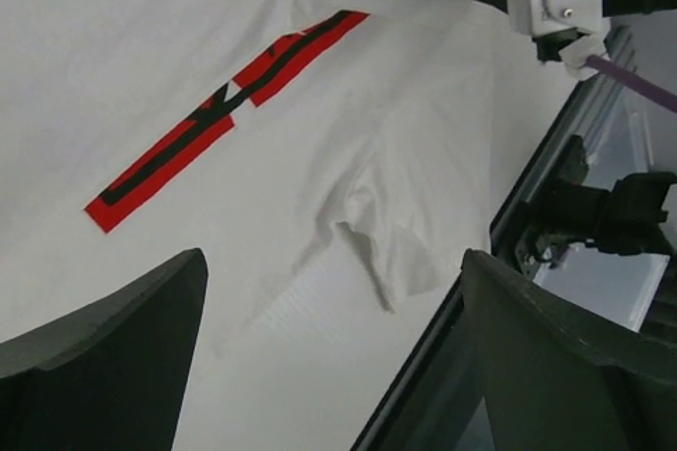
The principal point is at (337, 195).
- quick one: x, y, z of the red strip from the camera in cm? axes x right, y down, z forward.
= -7.0, -4.9, 33.6
